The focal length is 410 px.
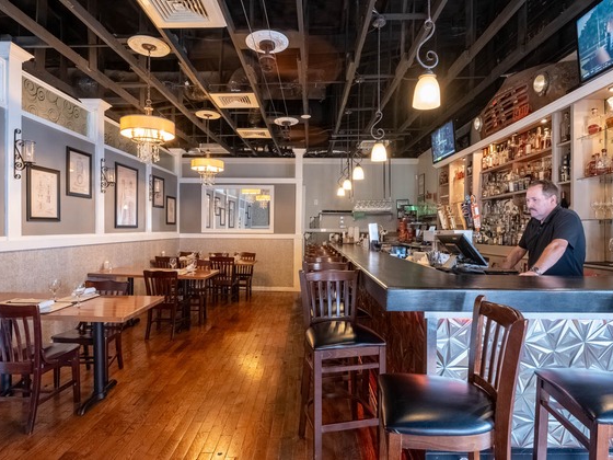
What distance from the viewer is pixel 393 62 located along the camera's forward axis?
17.1 feet

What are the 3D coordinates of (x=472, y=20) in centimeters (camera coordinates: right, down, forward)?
(160, -202, 391)

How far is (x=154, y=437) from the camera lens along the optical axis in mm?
2781

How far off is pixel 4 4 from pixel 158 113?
3.92 meters

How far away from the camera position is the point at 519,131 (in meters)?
4.82

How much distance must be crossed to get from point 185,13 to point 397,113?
4724mm

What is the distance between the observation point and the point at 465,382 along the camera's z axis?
65.3 inches

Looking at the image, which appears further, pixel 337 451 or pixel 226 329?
pixel 226 329

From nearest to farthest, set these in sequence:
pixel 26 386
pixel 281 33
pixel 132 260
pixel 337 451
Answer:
pixel 337 451
pixel 26 386
pixel 281 33
pixel 132 260

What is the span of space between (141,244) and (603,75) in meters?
6.77

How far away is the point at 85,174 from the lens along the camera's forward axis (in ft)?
18.0

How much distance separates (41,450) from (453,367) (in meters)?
2.62

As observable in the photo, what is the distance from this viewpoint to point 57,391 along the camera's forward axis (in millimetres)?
2995

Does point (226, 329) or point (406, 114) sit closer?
point (226, 329)

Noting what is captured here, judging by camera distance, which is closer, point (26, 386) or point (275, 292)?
point (26, 386)

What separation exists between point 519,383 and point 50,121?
525 centimetres

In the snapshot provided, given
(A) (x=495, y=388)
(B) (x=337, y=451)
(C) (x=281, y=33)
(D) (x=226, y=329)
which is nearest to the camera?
(A) (x=495, y=388)

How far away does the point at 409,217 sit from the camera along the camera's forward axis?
9.17 meters

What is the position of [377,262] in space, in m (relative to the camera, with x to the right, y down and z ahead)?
(0.60, 0.27, 3.42)

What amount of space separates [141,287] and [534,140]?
6253 mm

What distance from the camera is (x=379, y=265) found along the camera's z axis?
3.11m

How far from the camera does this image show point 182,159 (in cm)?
946

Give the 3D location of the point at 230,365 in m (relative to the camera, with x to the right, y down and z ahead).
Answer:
(-0.80, 1.42, 4.26)
